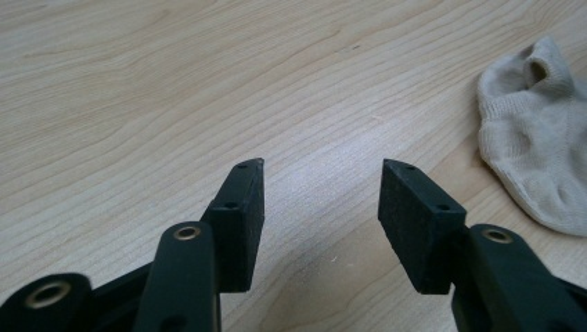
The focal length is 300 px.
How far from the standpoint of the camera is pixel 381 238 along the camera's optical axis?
5.28 inches

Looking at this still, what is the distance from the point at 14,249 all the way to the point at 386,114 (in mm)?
192

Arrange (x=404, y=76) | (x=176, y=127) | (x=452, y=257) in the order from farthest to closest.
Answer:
1. (x=404, y=76)
2. (x=176, y=127)
3. (x=452, y=257)

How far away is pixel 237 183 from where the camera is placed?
87 millimetres

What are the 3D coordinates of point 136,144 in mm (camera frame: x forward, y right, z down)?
(160, -84, -12)

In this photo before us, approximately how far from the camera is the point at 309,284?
0.12m

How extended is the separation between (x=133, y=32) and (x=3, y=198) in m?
0.13

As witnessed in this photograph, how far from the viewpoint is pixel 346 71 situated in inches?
7.60

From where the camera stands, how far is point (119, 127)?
0.17 m

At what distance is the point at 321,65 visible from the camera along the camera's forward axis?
195 mm

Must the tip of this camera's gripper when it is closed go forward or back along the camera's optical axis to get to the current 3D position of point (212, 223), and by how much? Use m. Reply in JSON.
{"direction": "back", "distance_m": 0.040}

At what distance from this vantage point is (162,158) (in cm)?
15.6

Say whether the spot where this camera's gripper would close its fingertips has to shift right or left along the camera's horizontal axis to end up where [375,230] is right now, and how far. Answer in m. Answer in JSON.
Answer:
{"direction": "right", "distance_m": 0.028}

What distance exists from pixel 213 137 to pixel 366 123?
0.279 feet

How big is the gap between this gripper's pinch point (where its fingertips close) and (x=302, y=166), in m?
0.04

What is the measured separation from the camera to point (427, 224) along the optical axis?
73 mm

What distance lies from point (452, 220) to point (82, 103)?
0.20 metres

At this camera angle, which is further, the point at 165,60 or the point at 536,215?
the point at 165,60

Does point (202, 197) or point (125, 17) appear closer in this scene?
point (202, 197)

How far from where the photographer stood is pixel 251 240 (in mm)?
82

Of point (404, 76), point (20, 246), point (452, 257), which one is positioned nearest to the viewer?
point (452, 257)

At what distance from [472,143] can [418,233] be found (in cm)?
11.3

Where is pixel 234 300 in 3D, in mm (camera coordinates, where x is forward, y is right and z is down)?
(120, -24, 54)

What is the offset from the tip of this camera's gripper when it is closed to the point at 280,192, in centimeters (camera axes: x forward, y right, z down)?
(3.2, -1.6, 0.5)

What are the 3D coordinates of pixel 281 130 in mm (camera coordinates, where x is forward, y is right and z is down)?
(166, -7, -20)

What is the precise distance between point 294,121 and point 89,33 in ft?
0.55

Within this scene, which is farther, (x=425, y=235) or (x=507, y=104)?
(x=507, y=104)
